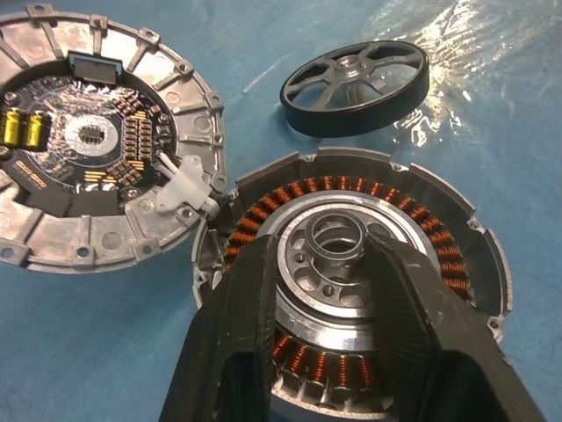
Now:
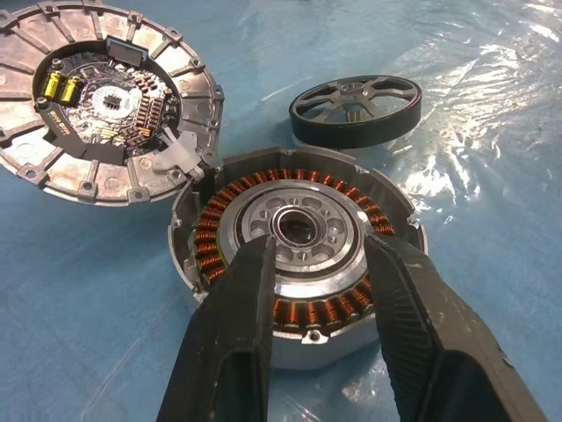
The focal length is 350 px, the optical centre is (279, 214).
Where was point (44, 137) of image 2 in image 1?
[15, 199]
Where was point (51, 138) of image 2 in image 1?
[24, 198]
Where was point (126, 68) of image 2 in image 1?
[99, 88]
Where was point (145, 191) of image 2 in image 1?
[153, 242]
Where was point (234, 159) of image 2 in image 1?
[248, 179]
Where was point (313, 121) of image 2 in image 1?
[313, 110]
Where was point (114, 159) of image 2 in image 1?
[108, 208]
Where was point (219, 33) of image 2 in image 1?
[177, 21]
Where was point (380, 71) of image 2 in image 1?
[361, 34]
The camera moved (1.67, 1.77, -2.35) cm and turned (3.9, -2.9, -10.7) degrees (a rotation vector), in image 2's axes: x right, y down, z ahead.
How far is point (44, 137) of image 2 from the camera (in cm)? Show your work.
Same point in image 1: (15, 199)
Lens distortion: small
Without the rotation = (15, 199) rotated by (-3.9, 2.9, 10.7) degrees = (48, 178)
Disparity in y = 178 - 137 = 41 px
Pixels from centre = 178 - 214 = -36 px
Depth = (focal length * move down - pixels from centre * move ahead) / disparity = (350 * 1.77 - (-36) * (-2.35)) / 41 = (619.5 - 84.6) / 41 = 534.9 / 41 = 13.0 cm
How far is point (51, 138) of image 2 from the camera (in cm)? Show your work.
Same point in image 1: (24, 198)
Lens distortion: small
Without the rotation = (24, 198) rotated by (-3.9, 2.9, 10.7) degrees = (56, 178)
Disparity in y = 178 - 138 = 40 px
Pixels from centre = 178 - 214 = -36 px
Depth = (focal length * move down - pixels from centre * move ahead) / disparity = (350 * 1.77 - (-36) * (-2.35)) / 40 = (619.5 - 84.6) / 40 = 534.9 / 40 = 13.4 cm
